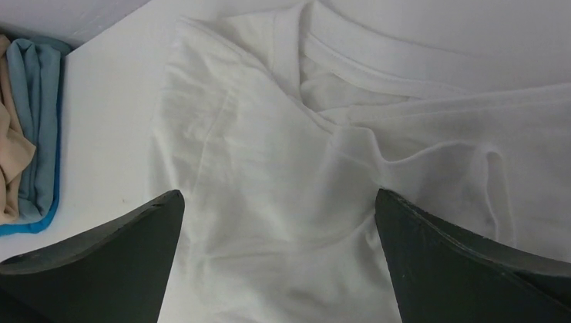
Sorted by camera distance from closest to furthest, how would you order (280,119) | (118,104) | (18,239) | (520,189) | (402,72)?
(520,189) → (402,72) → (280,119) → (118,104) → (18,239)

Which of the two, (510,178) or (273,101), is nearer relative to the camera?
(510,178)

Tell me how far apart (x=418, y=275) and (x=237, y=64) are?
16.2cm

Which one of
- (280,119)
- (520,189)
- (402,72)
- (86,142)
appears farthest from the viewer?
(86,142)

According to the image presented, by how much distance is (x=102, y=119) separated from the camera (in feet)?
1.082

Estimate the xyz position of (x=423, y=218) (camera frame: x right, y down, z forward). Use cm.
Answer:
(4.4, 1.8, 10.5)

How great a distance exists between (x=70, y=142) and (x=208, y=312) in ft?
0.907

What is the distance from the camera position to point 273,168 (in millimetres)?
191

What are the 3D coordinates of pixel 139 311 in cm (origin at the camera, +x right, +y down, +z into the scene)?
(-4.6, 4.7, 10.4)

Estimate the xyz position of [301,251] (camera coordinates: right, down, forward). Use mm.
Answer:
(9, 48, 177)

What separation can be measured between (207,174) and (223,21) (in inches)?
4.21

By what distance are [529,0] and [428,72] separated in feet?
0.141

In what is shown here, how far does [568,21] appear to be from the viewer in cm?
12.1

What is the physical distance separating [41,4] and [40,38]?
7.6 centimetres

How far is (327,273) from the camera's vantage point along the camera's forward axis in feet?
0.548

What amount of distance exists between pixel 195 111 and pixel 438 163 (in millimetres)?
162

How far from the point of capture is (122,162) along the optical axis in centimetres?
30.1

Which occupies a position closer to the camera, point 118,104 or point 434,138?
point 434,138

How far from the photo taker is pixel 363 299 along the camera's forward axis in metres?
0.157

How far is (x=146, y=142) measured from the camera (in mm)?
278

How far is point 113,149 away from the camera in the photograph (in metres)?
0.313

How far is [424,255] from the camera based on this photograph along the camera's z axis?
0.327 feet
